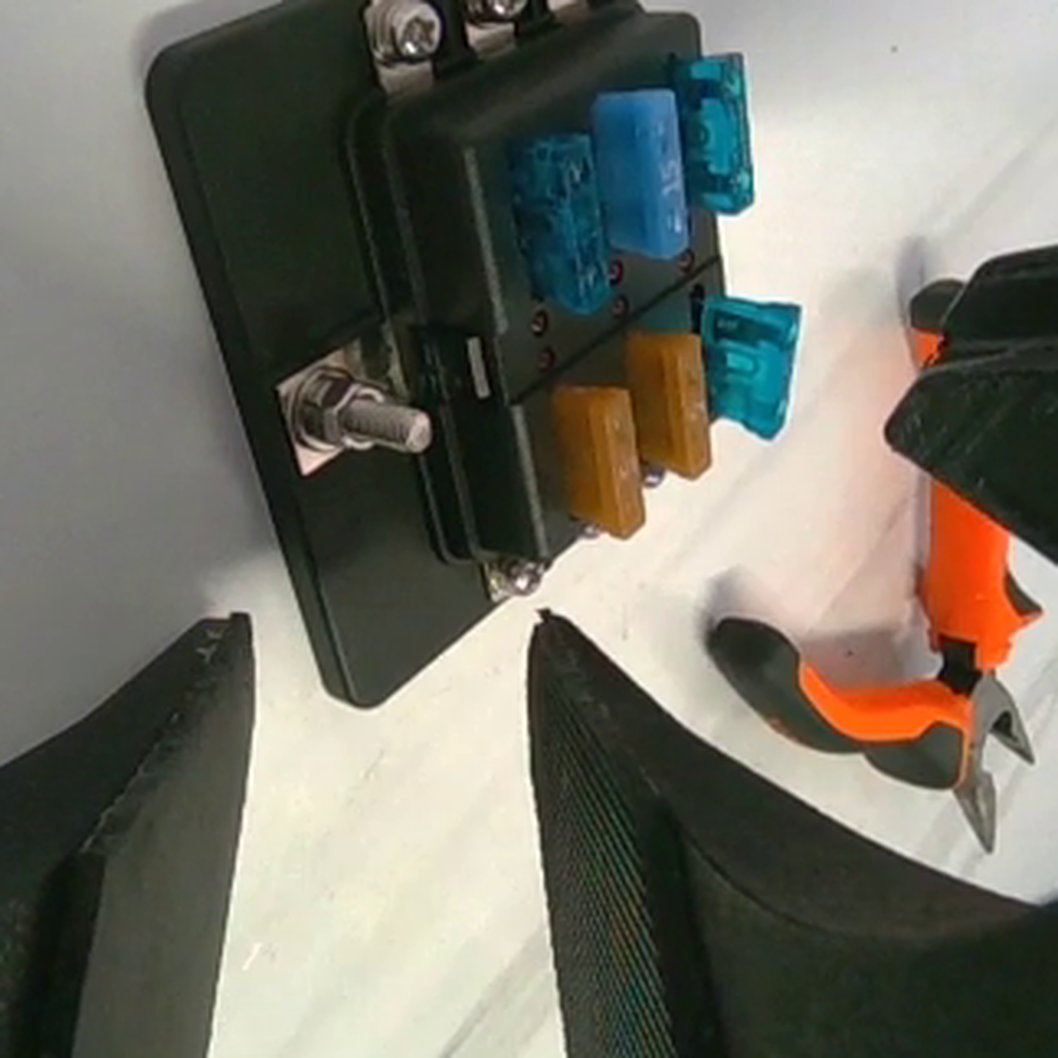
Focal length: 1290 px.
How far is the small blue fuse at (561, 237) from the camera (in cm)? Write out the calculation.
Physical size ≈ 1.9 cm
Endpoints: (546, 135), (573, 313)
Apparent size = √((573 − 546)² + (313 − 135)²) = 180 px
Depth = focal length × physical size ÷ apparent size = 1290 × 1.9 ÷ 180 = 13.6 cm
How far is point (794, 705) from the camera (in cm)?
23.0
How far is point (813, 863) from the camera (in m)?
0.077
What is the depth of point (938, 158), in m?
0.253
